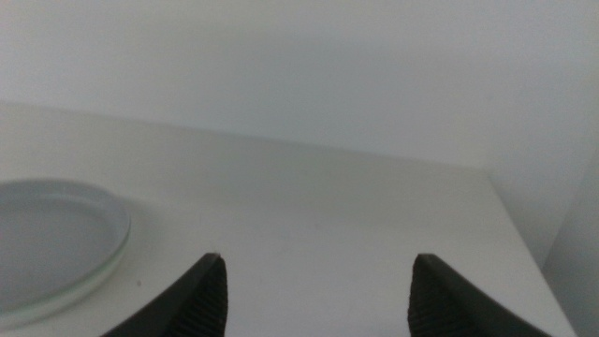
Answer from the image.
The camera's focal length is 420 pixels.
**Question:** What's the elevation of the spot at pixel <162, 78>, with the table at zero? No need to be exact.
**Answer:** 7 centimeters

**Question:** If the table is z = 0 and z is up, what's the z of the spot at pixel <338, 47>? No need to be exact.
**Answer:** 15 centimeters

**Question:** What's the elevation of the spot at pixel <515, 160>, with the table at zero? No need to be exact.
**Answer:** 2 centimeters

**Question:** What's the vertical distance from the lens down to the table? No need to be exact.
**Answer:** 26 centimeters

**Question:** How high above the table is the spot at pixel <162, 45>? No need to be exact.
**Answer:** 12 centimeters

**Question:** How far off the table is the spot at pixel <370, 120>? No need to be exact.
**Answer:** 5 centimeters

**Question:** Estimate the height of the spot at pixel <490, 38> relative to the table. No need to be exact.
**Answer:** 18 centimeters

